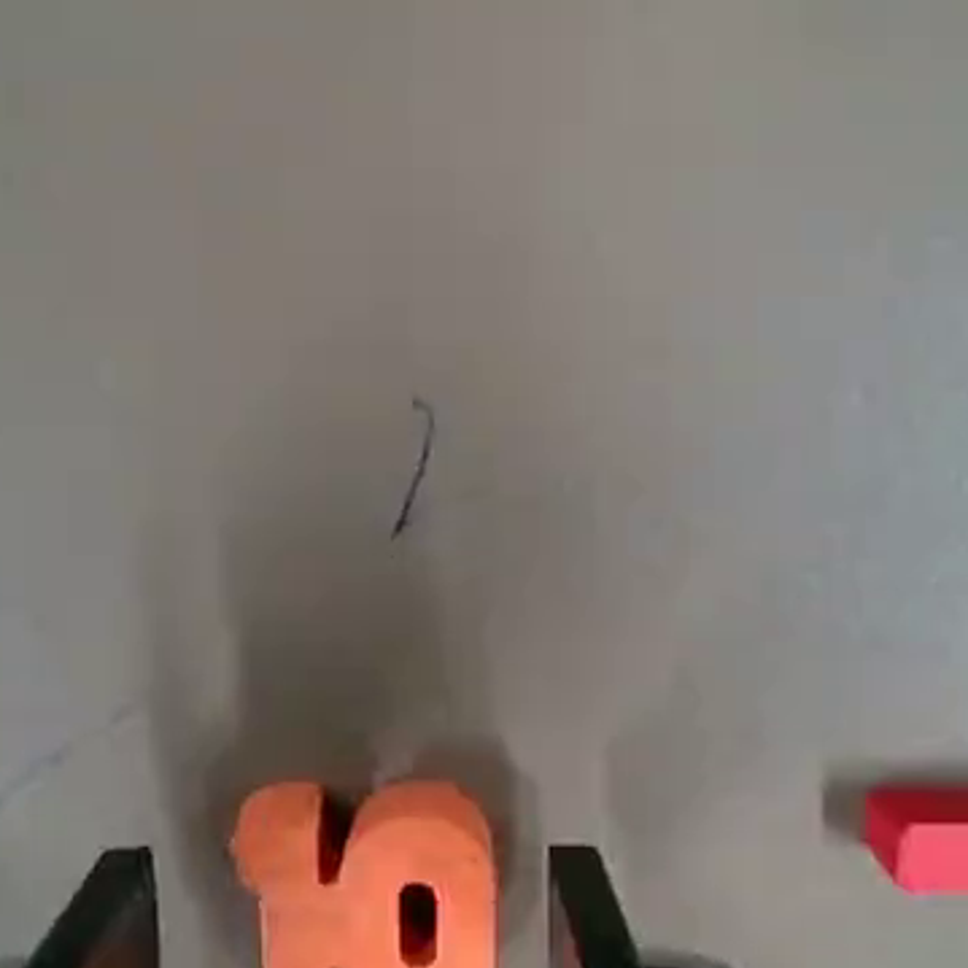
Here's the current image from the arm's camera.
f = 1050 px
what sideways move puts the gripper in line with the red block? About 88 mm right.
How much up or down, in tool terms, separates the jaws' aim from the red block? I'd say 6 mm up.
